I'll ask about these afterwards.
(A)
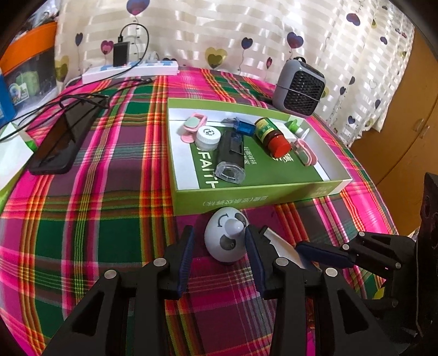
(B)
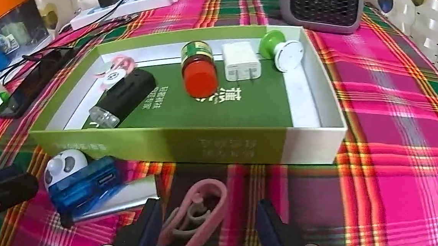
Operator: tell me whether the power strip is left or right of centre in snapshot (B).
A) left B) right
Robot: A
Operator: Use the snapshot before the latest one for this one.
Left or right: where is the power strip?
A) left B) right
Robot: A
